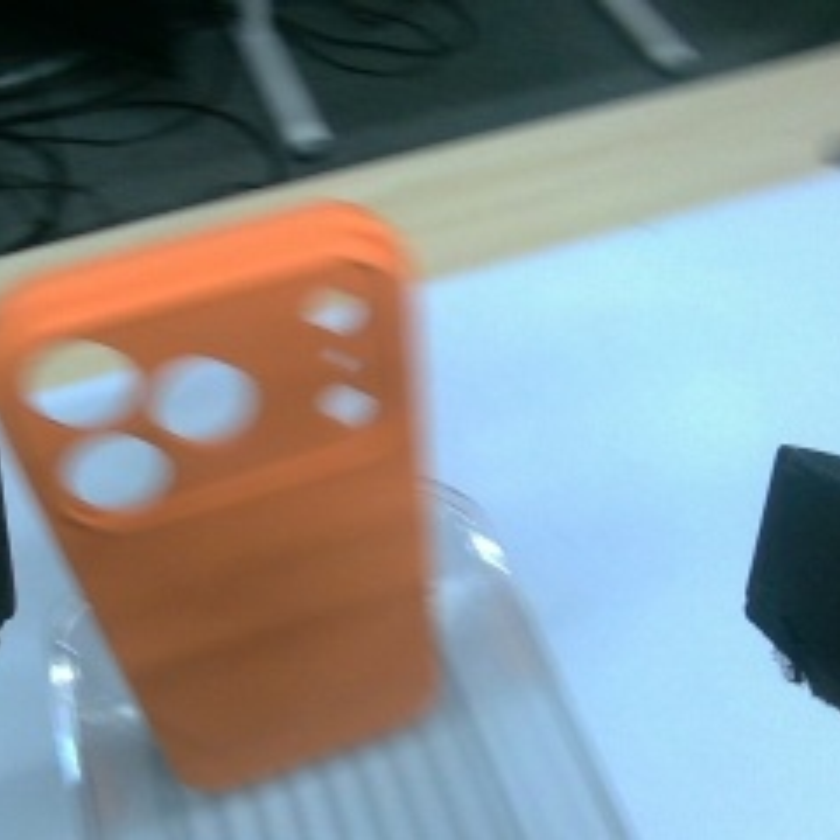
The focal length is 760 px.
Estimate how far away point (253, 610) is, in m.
0.169
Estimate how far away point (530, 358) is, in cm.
28.8
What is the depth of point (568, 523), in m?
0.254
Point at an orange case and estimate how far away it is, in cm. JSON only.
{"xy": [253, 575], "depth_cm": 16.2}
